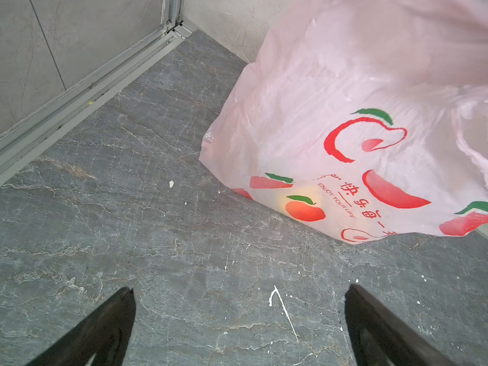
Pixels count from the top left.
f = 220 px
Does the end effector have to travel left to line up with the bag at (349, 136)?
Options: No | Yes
No

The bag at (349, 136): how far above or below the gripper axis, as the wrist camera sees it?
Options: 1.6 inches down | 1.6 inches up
1.6 inches up

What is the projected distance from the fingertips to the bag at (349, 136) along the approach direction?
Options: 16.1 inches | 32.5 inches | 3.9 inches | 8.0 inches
3.9 inches

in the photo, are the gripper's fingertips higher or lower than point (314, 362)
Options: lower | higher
higher

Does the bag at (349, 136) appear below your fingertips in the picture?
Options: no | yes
no

